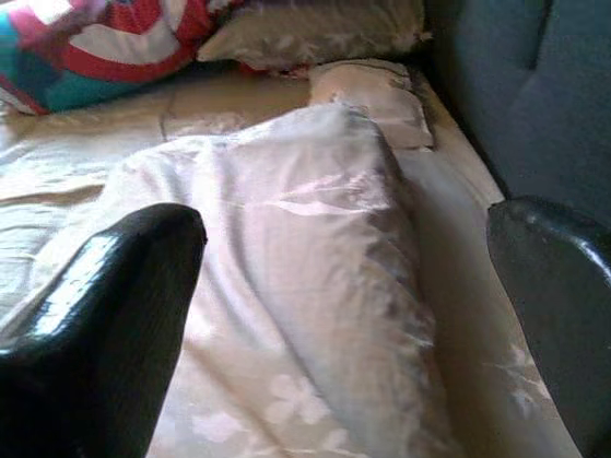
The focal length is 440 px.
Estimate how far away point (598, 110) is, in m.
0.358
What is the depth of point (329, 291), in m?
0.345
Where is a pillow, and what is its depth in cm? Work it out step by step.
Position in the image: (278, 35)
Edges: (214, 35), (422, 35)
Apparent span = 422 − 214 = 208 px
Physical span ≈ 38.7 cm
Distance = focal length × physical span ÷ apparent span = 440 × 38.7 ÷ 208 = 81.9 cm
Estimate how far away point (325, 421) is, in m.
0.261
